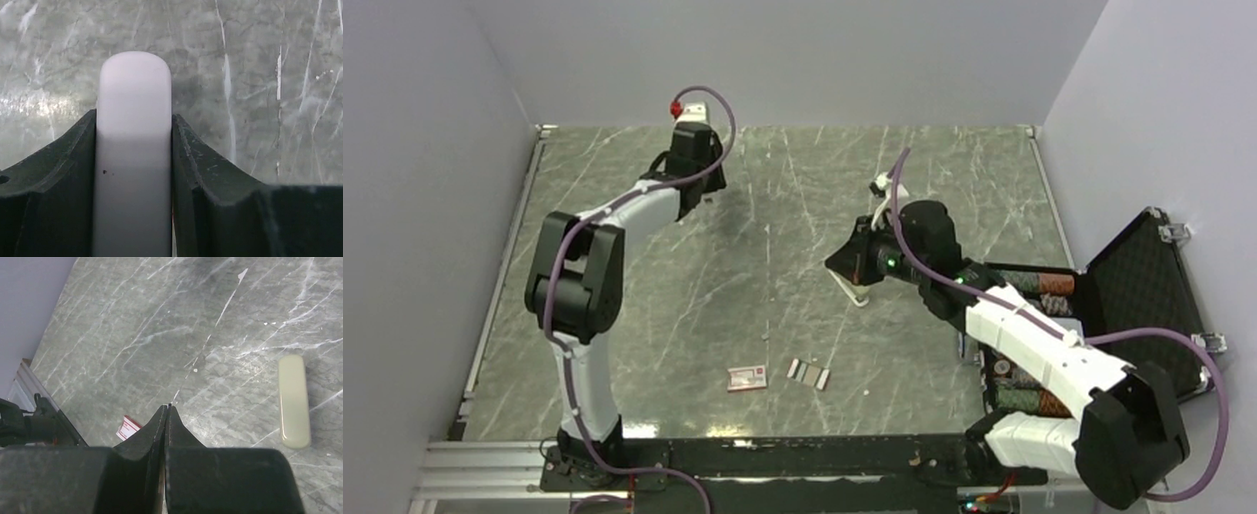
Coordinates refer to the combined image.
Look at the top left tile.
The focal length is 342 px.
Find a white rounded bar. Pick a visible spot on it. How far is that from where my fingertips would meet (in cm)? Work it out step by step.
Where the fingertips would meet: pixel (137, 120), depth: about 14.9 cm
White rounded bar: pixel (133, 87), depth: about 12.5 cm
Ahead = object depth - fingertip depth = 12.5 - 14.9 = -2.4 cm
Right of the fingertips: about -0.1 cm
Down from the fingertips: about -1.5 cm
Straight-line distance = sqrt(ahead^2 + right^2 + down^2) = sqrt((-2.4)^2 + (-0.1)^2 + (-1.5)^2) = 2.8 cm
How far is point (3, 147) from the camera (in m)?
0.219
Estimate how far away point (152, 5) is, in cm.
24.1
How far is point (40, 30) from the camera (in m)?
0.229
